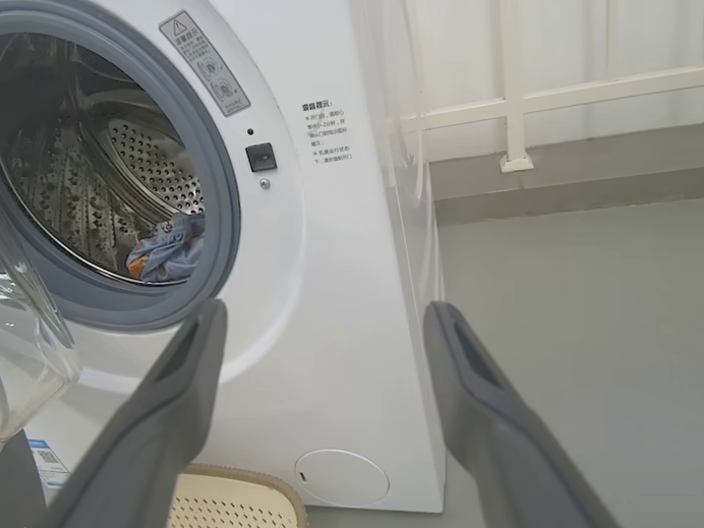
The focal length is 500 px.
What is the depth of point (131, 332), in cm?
55.3
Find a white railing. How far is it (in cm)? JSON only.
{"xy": [679, 77], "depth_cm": 106.6}
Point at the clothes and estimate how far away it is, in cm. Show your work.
Pixel: (169, 245)
Opposite edges: (166, 223), (166, 281)
Apparent size = 281 − 223 = 58 px
True size ≈ 6.9 cm
Depth = focal length × true size ÷ apparent size = 500 × 6.9 ÷ 58 = 59.5 cm
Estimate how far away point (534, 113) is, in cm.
126.6
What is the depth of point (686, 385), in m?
0.669
